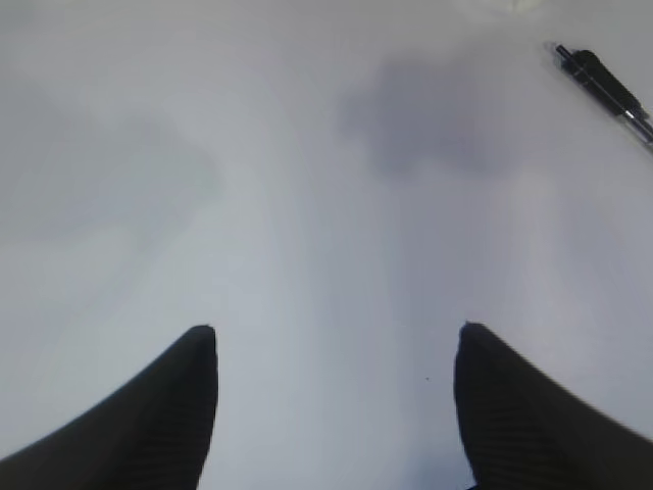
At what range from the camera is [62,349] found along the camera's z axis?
0.922ft

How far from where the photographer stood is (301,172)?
0.281 meters

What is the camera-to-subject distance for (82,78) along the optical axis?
27.4 centimetres

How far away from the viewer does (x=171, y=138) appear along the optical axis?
277 mm

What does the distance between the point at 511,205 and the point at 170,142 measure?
19.4cm

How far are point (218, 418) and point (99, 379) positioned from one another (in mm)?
70

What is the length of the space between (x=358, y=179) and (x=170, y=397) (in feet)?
0.675

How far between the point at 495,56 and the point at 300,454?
251mm

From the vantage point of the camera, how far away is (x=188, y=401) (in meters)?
0.098

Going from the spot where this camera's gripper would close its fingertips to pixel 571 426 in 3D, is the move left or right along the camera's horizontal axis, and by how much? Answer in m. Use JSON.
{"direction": "right", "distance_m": 0.035}

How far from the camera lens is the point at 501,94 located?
0.283 meters

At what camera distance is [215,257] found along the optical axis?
11.08 inches

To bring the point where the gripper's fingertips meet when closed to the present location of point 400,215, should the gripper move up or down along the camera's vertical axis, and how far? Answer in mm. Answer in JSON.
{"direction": "up", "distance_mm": 39}

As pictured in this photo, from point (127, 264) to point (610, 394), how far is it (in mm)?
287

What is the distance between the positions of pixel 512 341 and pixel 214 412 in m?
0.220

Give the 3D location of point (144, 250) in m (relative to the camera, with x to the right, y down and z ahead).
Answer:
(-0.101, 0.012, 0.280)

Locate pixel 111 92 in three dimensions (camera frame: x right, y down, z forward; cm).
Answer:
(-11.7, -7.4, 27.5)

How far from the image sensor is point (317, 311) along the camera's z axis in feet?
0.936

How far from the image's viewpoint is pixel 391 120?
0.282m

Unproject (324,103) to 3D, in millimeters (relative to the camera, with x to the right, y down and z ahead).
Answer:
(-1, -69, 280)

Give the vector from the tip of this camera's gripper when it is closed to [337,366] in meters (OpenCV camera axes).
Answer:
(0.004, 0.048, 0.167)

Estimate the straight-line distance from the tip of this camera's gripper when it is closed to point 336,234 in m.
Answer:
0.165
